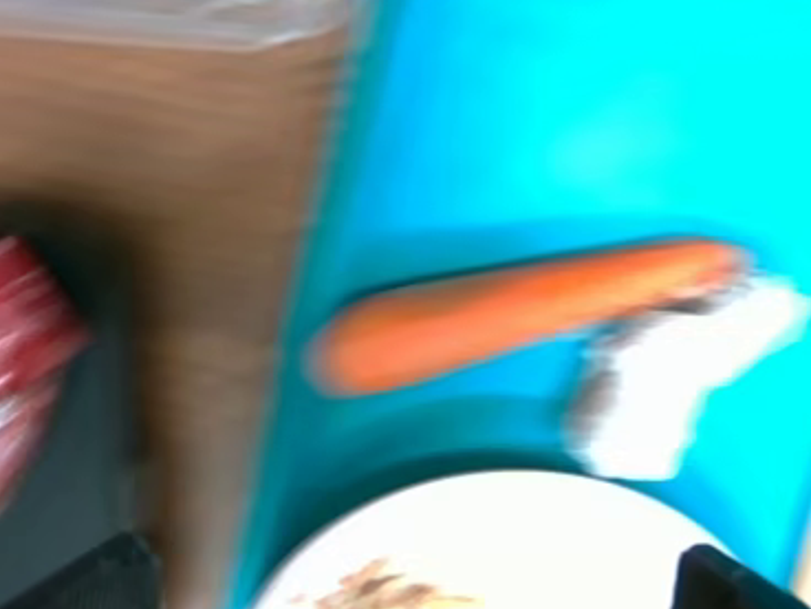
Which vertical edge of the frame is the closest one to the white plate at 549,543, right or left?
right

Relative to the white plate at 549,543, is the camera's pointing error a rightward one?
no

